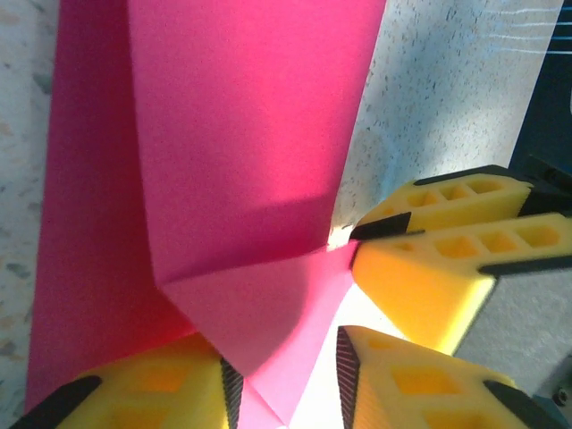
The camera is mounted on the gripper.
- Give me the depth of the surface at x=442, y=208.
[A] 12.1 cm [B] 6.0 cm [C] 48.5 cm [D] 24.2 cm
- [A] 12.1 cm
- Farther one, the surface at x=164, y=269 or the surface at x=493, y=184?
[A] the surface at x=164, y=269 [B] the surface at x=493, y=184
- [B] the surface at x=493, y=184
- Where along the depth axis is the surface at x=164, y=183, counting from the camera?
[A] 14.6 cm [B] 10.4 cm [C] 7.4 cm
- [C] 7.4 cm
